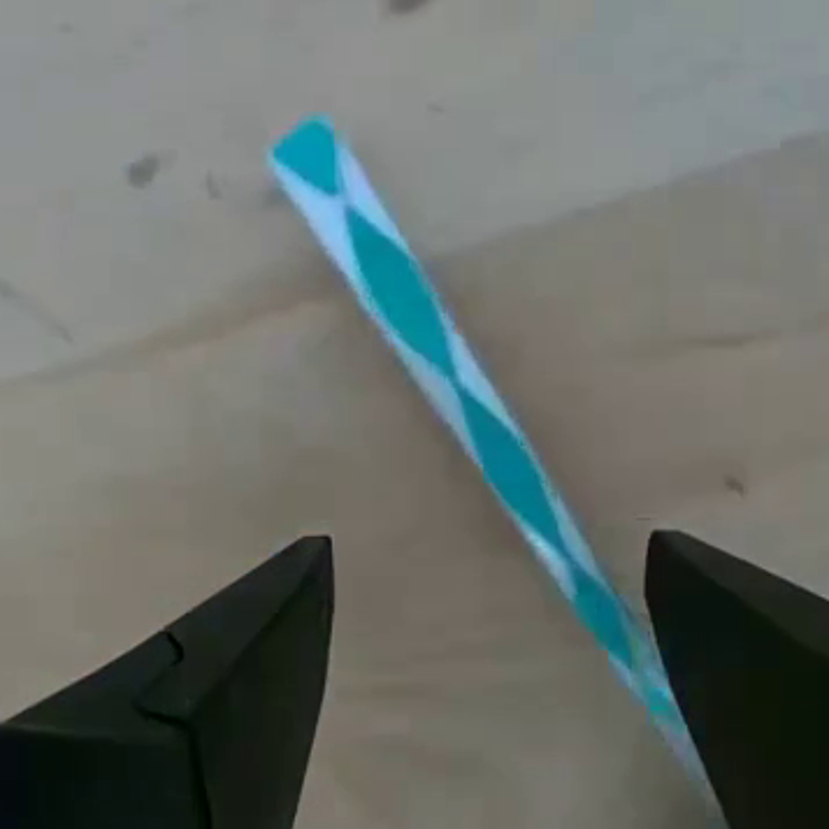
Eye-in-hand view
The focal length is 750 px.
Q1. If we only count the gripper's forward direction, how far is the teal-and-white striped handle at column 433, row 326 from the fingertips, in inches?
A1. ~0.7 in

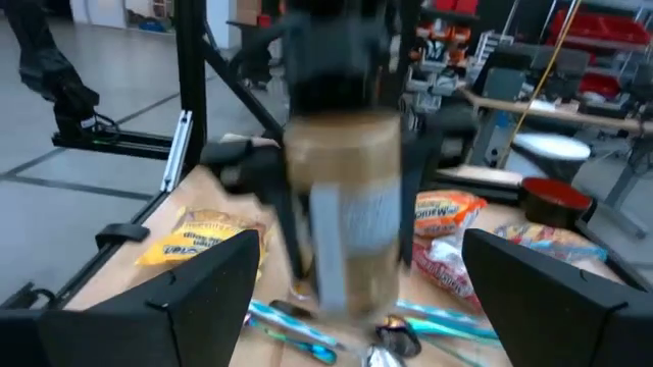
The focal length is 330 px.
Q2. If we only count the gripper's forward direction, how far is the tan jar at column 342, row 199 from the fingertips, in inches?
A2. ~2.0 in

